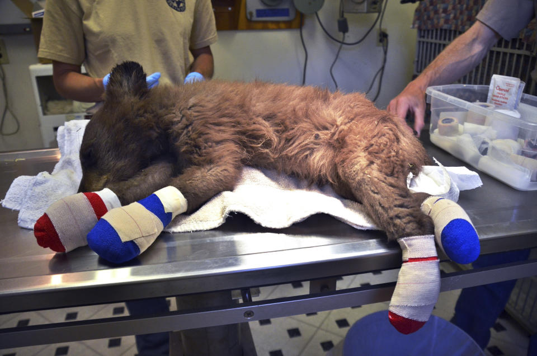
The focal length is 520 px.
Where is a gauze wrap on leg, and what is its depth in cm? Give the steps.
Position in the image: (415, 284)
Opposite edges: (406, 333), (424, 235)
Size in the image = √((424 − 406)² + (333 − 235)²) = 100 px
Physical size ≈ 17.0 cm
Distance from the camera = focal length × physical size ÷ size in the image = 520 × 17.0 ÷ 100 = 88.4 cm
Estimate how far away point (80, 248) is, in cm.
95.0
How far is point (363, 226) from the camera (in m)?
0.969
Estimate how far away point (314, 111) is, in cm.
110.5
